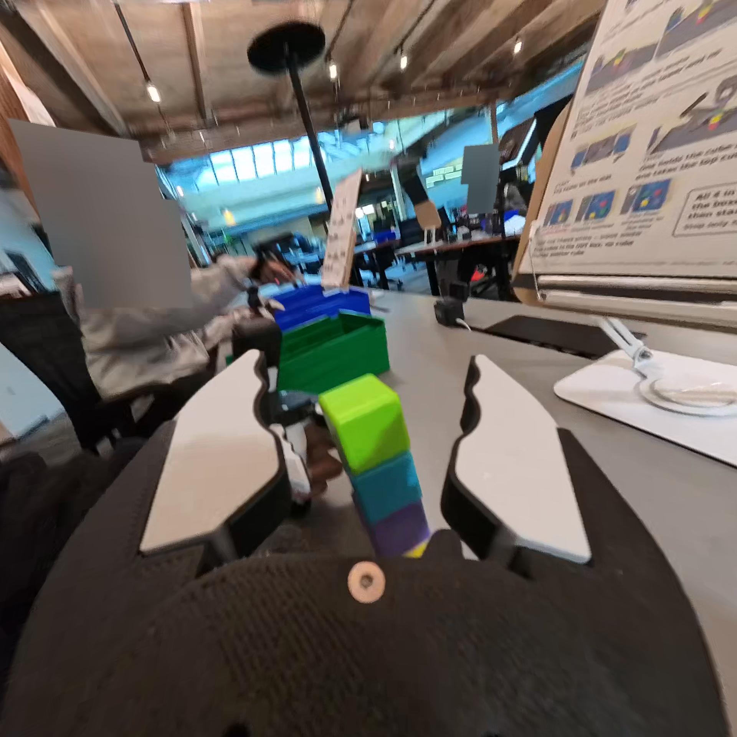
The spot at (256,303) sits 88.3 cm from the camera.
The distance from the spot at (592,135) to the spot at (467,400) is 38.3 cm.
The spot at (467,400) is at a depth of 10.2 cm.
Between the spot at (389,2) and the spot at (592,135), the object deeper in the scene is the spot at (389,2).
In the depth comparison of the spot at (12,207) and the spot at (47,18), the closer one is the spot at (47,18).
From where the picture was taken, the spot at (673,394) is about 33.6 cm away.
